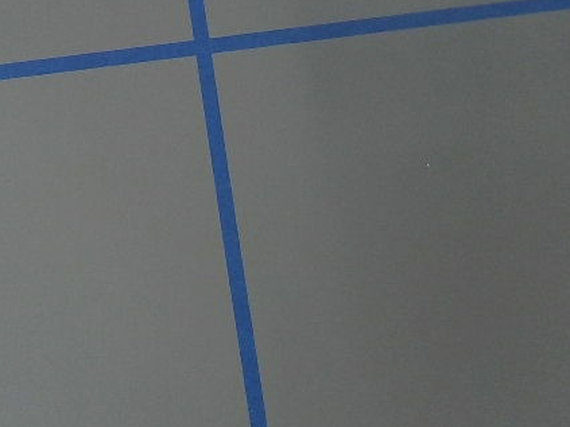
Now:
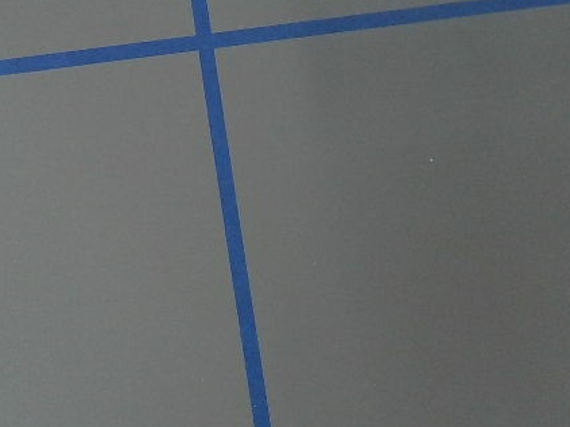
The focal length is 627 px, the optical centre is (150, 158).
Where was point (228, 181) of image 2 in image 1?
[226, 185]
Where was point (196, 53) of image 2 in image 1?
[193, 58]
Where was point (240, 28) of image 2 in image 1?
[238, 34]
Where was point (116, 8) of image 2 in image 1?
[114, 13]
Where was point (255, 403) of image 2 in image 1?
[252, 407]
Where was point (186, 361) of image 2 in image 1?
[184, 365]
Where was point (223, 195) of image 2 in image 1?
[220, 200]
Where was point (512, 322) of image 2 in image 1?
[508, 326]
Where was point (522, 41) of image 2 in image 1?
[518, 46]
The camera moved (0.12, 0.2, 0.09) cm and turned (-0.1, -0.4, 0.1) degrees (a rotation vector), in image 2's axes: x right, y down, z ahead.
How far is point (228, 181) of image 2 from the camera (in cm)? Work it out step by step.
Same point in image 1: (226, 185)
Lens distortion: small
Corrected for the turn = (226, 185) rotated by (0.1, 0.4, -0.1) degrees = (230, 184)
Parallax in y = 184 − 181 = 3 px, too small to triangulate
Estimated depth ≈ 39.6 cm
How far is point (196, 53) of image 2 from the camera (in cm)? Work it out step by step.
Same point in image 1: (193, 58)
Lens distortion: small
Corrected for the turn = (193, 58) rotated by (0.1, 0.4, -0.1) degrees = (197, 57)
Parallax in y = 57 − 53 = 4 px, too small to triangulate
Estimated depth ≈ 40.2 cm
